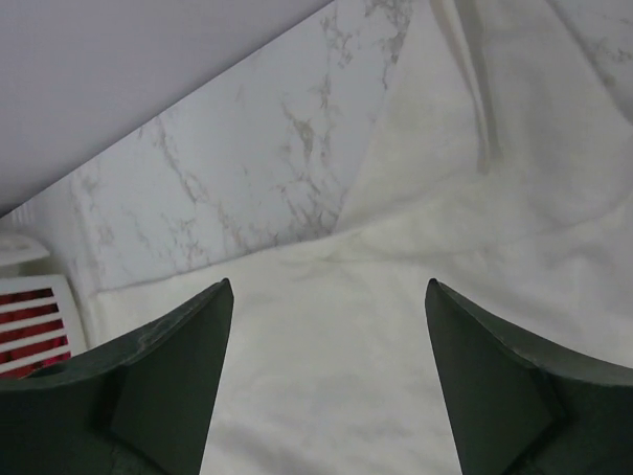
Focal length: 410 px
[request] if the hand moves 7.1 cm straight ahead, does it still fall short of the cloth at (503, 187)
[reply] yep
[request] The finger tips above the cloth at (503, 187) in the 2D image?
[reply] nope
